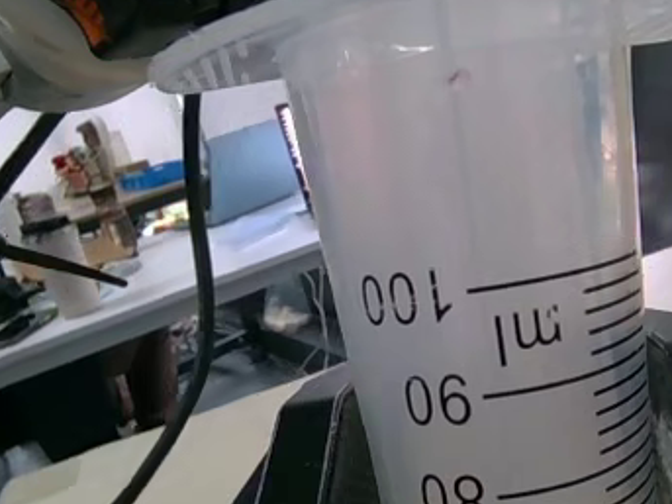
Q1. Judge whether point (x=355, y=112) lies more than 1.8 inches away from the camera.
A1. yes

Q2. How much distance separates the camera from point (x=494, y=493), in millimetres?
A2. 71 millimetres

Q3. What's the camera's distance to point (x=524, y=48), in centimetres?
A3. 6.8 centimetres

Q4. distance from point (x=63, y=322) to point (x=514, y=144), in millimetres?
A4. 1094 millimetres

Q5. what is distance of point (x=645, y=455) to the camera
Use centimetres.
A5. 7.5 centimetres

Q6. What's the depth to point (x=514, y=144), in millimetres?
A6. 68 millimetres

